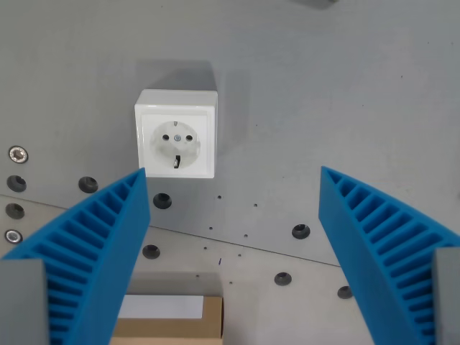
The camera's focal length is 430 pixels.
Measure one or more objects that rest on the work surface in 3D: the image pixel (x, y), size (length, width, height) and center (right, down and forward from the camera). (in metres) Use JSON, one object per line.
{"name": "white power socket", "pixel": [176, 130], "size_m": [0.061, 0.061, 0.047], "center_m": [-0.042, -0.035, 0.360]}

